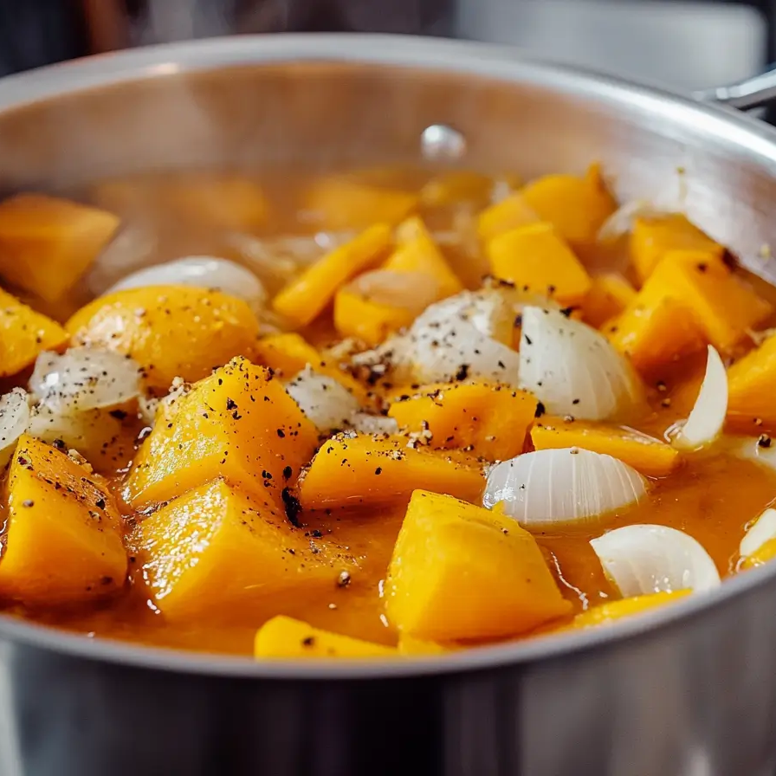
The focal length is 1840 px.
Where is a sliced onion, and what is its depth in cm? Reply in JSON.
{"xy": [562, 487], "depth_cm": 40.8}
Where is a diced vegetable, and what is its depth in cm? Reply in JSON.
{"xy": [230, 556], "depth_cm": 37.7}
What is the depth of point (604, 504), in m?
0.412
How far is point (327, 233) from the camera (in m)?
0.538
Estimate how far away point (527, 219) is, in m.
0.518
